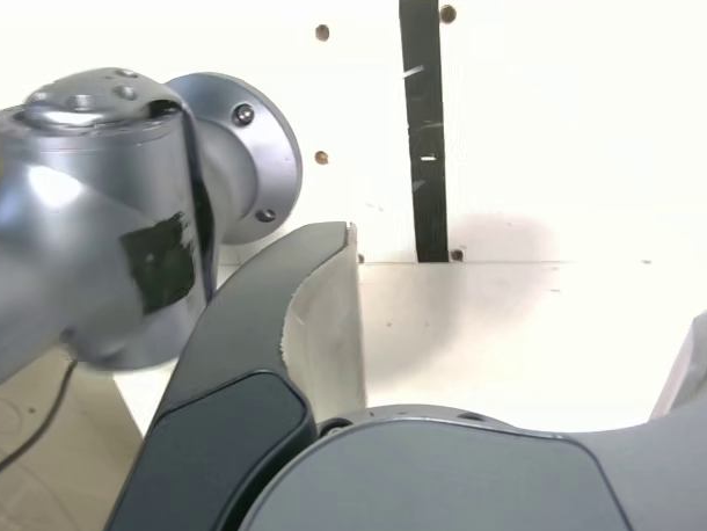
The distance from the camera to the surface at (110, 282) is 175mm.
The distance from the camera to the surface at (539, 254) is 279mm.
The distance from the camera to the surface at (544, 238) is 273mm.
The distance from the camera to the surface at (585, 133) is 240mm.
